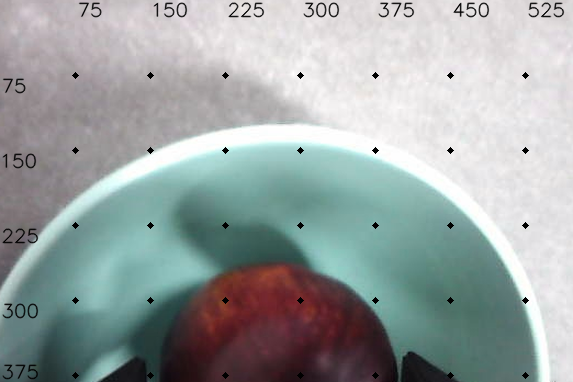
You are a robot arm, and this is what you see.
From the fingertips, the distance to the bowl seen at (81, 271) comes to 5cm.
